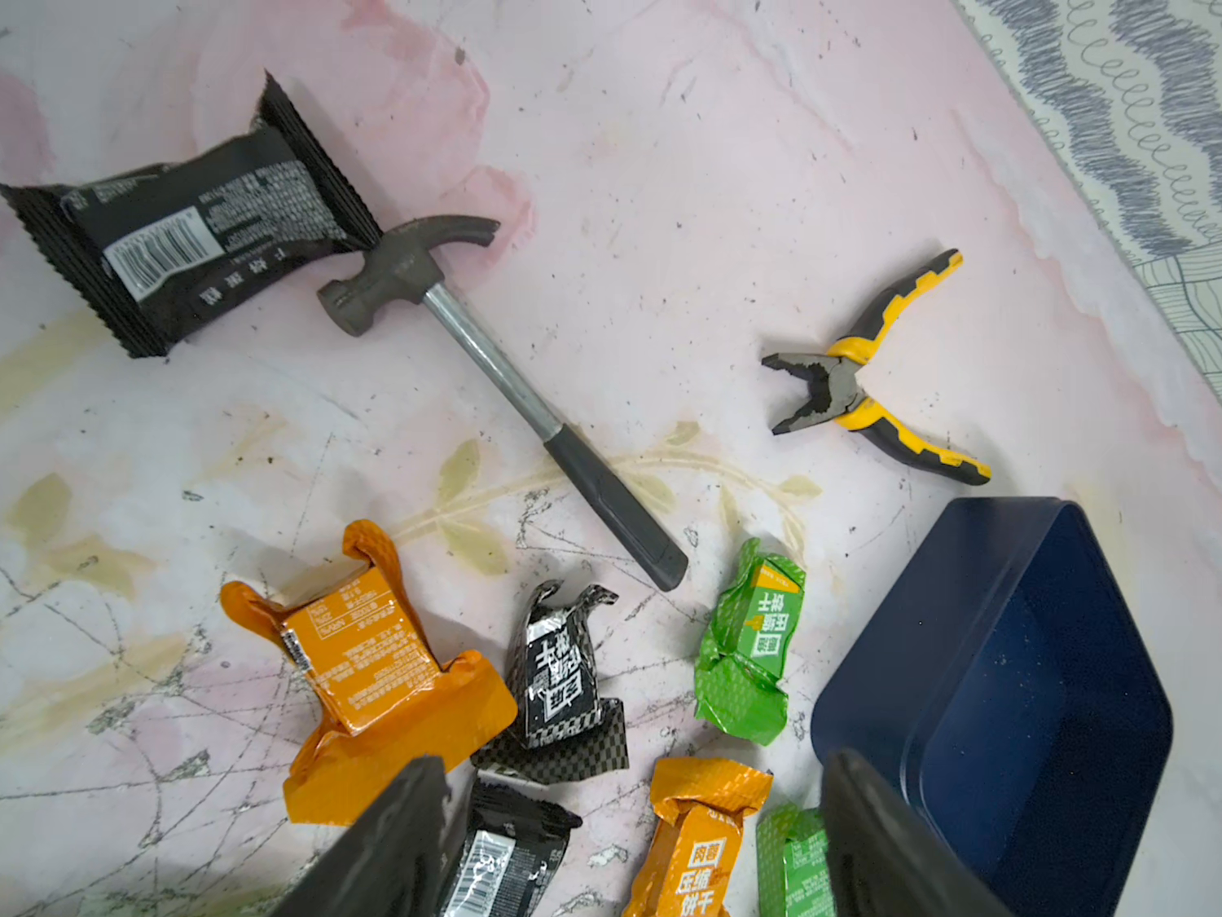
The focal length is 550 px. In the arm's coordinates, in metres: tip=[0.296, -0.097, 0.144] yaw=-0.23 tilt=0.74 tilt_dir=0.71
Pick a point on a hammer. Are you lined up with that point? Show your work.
Hammer: pixel (493, 364)
Going straight down, the gripper lands at: (481, 657)
Error right in the image ≈ 0.000 m
Error up in the image ≈ 0.101 m
Image right, in the arm's axes = (cos(yaw), sin(yaw)) = (cos(-0.23), sin(-0.23)) = (0.974, -0.228)
Image up, in the arm's axes = (-sin(yaw), cos(yaw)) = (0.228, 0.974)
Move = error right × image right + error up × image up = 0.000 × (0.974, -0.228) + 0.101 × (0.228, 0.974) = (0.023, 0.098) m
Goal = tip + move = (0.296, -0.097) + (0.023, 0.098) = (0.319, 0.001) m
Length of the move = √(0.023² + 0.098²) = 0.101 m
Lined up (within 0.02 m)? 0.101 ≥ 0.02, so no
